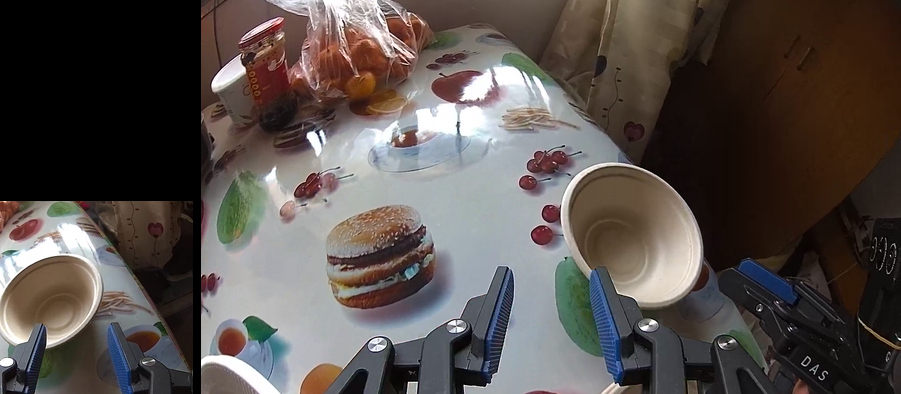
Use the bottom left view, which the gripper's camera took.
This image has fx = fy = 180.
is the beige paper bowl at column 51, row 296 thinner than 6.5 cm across Nope.
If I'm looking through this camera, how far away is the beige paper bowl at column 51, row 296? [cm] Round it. 25 cm or so.
